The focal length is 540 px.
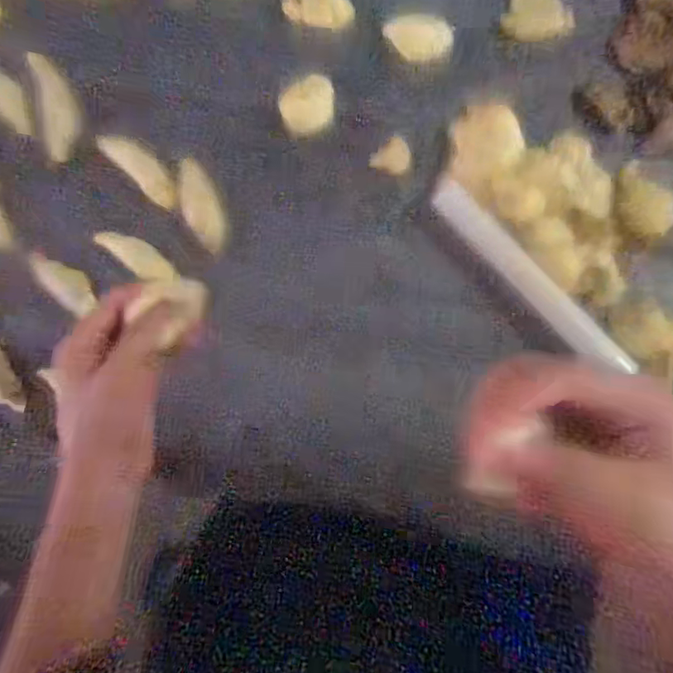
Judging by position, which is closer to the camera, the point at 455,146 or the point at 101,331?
the point at 101,331

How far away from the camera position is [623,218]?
1.526 feet

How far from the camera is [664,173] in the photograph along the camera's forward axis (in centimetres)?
46.6

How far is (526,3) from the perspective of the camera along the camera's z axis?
47.7 centimetres

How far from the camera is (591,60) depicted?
0.47 metres

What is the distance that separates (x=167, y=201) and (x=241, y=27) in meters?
0.18

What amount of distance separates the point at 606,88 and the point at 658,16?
75mm

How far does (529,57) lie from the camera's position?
1.592ft

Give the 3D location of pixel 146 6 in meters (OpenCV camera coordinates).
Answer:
(-0.183, -0.318, 0.484)

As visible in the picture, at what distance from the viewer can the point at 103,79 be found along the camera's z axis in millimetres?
476

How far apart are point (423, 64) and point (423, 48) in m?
0.01

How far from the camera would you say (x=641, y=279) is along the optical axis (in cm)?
46.4

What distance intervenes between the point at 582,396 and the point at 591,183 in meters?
0.30

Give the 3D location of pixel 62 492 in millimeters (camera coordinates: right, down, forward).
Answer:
(-162, 90, 313)

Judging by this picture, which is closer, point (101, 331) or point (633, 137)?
point (101, 331)

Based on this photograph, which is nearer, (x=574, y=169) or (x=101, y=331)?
(x=101, y=331)

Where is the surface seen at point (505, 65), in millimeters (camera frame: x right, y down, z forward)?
(152, -247, 490)

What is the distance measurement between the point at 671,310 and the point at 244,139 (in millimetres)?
386

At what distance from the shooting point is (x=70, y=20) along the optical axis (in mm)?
474

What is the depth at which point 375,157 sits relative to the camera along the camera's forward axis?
0.48 metres

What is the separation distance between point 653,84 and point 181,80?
0.41 metres
